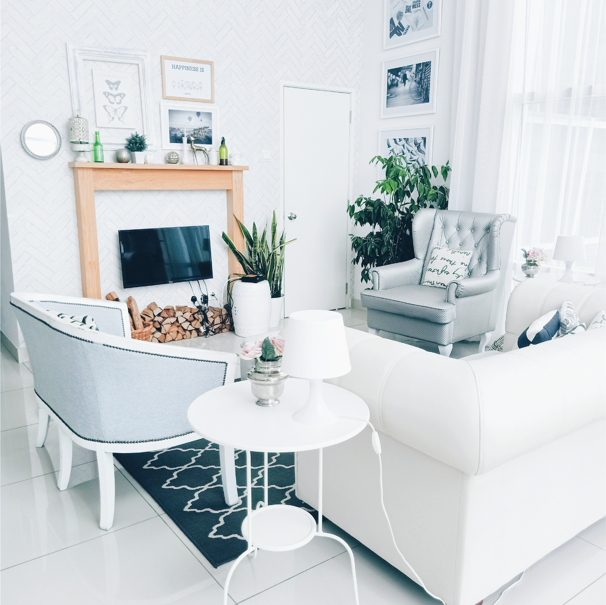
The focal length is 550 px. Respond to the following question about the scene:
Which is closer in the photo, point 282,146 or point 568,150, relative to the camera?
point 568,150

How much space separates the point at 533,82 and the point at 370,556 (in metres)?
3.52

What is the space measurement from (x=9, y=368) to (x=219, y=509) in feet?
8.24

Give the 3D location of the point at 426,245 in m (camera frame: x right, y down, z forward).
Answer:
(1.02, -0.47, 4.55)

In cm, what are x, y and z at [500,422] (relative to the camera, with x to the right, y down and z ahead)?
(49, 30, 137)

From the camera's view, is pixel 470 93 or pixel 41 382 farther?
pixel 470 93

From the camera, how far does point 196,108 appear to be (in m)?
4.52

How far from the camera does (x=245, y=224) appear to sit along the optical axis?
4.96 m

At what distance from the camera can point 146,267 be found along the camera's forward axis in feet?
14.6

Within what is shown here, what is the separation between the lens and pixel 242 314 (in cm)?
462

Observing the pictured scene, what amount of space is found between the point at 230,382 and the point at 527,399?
1188mm

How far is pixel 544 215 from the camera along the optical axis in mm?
4004

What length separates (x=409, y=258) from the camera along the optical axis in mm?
4844

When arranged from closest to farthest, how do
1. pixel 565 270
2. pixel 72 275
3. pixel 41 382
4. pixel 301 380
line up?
pixel 301 380, pixel 41 382, pixel 565 270, pixel 72 275

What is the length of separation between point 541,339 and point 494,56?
2.89m

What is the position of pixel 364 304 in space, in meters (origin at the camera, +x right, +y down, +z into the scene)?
(0.49, 0.02, 4.39)

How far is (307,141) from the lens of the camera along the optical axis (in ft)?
17.1

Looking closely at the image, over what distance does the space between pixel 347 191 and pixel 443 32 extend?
1662 mm

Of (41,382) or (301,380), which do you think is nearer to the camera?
(301,380)

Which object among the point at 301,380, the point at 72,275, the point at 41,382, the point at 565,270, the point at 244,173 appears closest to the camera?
the point at 301,380

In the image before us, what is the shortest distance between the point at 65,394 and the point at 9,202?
2.28 meters

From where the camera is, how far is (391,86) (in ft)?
16.8

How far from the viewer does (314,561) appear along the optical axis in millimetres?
1931
